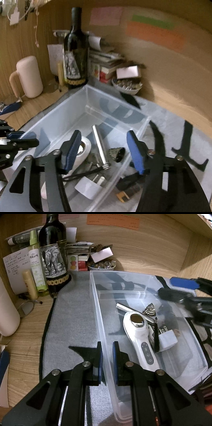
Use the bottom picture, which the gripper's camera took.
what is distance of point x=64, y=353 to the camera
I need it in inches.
6.4
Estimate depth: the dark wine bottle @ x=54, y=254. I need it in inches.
6.6
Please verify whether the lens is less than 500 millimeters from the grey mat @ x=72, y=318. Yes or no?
yes
